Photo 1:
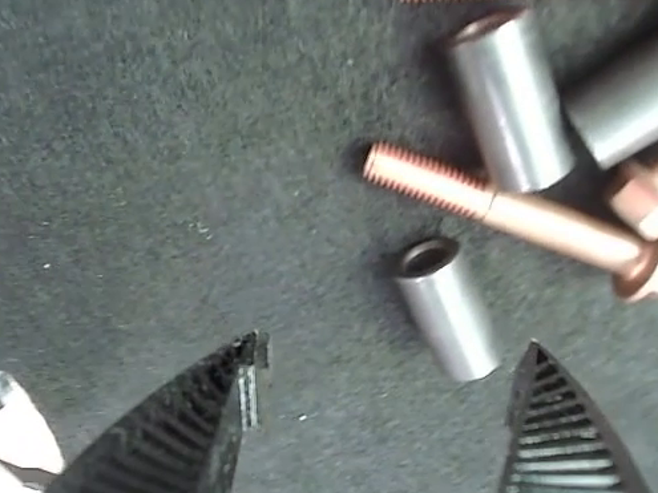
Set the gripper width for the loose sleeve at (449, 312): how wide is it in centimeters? about 1.9 centimeters
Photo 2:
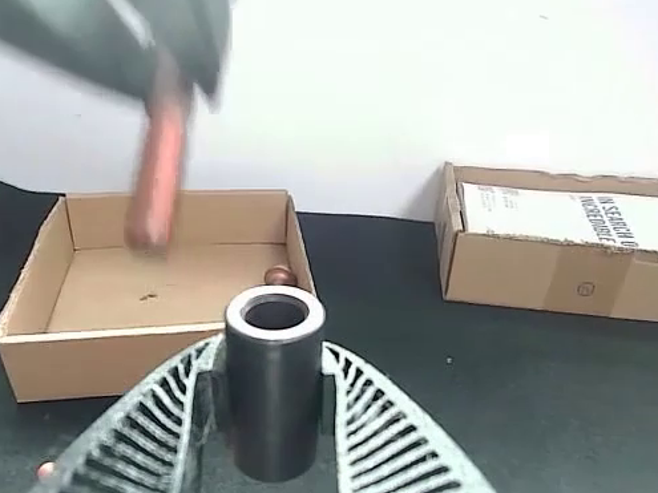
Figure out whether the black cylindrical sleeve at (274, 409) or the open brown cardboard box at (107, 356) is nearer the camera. the black cylindrical sleeve
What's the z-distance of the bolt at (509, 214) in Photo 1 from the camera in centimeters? about 15.0 centimeters
